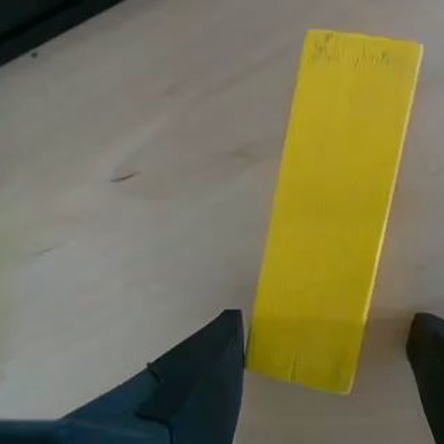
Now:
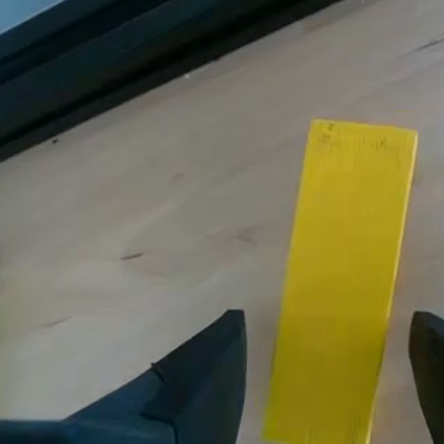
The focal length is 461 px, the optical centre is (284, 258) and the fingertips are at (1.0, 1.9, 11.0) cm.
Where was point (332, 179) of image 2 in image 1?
[327, 98]
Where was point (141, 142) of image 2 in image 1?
[128, 53]
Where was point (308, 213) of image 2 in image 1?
[299, 140]
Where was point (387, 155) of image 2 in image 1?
[389, 70]
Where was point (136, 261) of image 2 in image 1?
[127, 183]
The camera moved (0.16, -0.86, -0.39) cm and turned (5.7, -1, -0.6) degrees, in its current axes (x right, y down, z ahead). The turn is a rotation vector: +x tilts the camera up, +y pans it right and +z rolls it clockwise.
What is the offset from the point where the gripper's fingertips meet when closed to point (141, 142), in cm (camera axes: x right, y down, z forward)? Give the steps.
In image 1: (128, 53)
Lens distortion: small
Corrected for the turn = (128, 53) rotated by (-5.7, 1, 0.6) degrees = (144, 105)
Parallax in y = 105 − 142 = -37 px
Pixels from centre = 105 − 258 = -153 px
Depth = (focal length × move down − pixels from centre × move ahead) / parallax = (461 × (-0.86) − (-153) × (-0.39)) / (-37) = (-396.46 − 59.67) / (-37) = -456.13 / (-37) = 12.3 cm
Right of the camera = (x − centre x) × depth / focal length = (141 − 284) × 12.3 / 461 = -3.8 cm
Down from the camera = (y − centre y) × depth / focal length = (142 − 258) × 12.3 / 461 = -3.1 cm
From the fingertips = (right, down, depth) − fingertips = (-3.8, -3.1, 12.3) − (1.0, 1.9, 11.0) = (-4.8, -5.0, 1.3) cm
Between the fingers? no
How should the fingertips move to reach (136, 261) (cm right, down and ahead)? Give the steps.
In image 1: (127, 183)
Lens distortion: small
Corrected for the turn = (127, 183) rotated by (-5.7, 1, 0.6) degrees = (138, 228)
Parallax in y = 228 − 261 = -33 px
Pixels from centre = 228 − 258 = -30 px
Depth = (focal length × move down − pixels from centre × move ahead) / parallax = (461 × (-0.86) − (-30) × (-0.39)) / (-33) = (-396.46 − 11.7) / (-33) = -408.16 / (-33) = 12.4 cm
Right of the camera = (x − centre x) × depth / focal length = (136 − 284) × 12.4 / 461 = -4.0 cm
Down from the camera = (y − centre y) × depth / focal length = (261 − 258) × 12.4 / 461 = 0.1 cm
From the fingertips = (right, down, depth) − fingertips = (-4.0, 0.1, 12.4) − (1.0, 1.9, 11.0) = (-5.0, -1.8, 1.4) cm
Between the fingers? no
